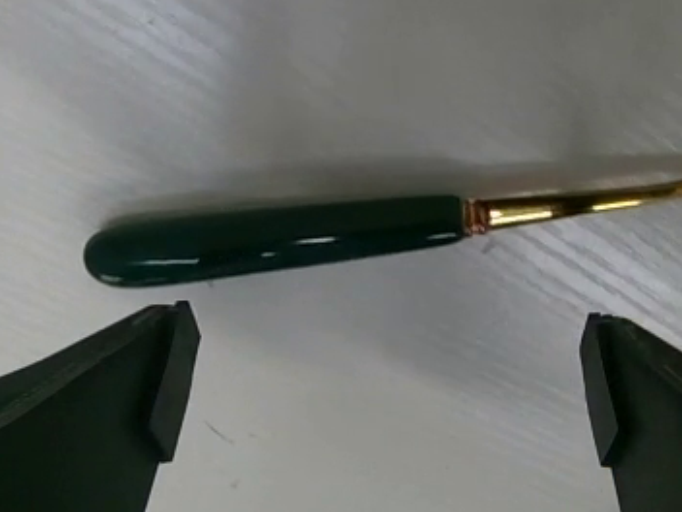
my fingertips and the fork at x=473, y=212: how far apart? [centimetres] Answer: Close to 3.1 centimetres.
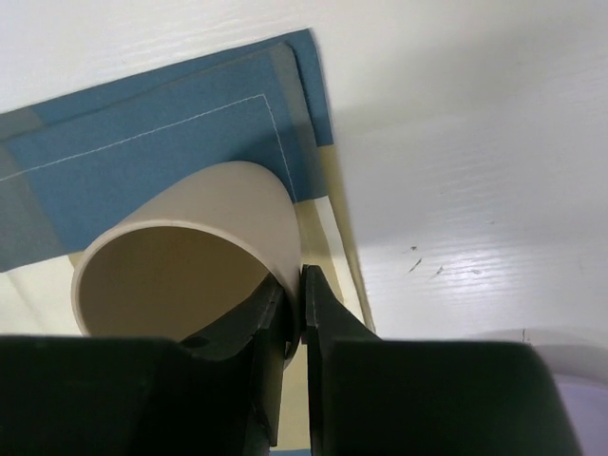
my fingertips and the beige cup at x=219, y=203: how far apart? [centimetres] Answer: Close to 4.2 centimetres.
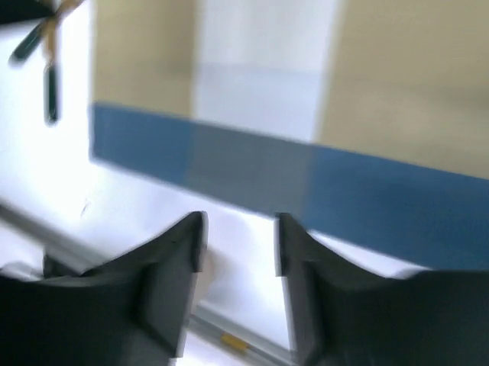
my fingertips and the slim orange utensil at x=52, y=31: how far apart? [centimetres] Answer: Close to 41.7 centimetres.
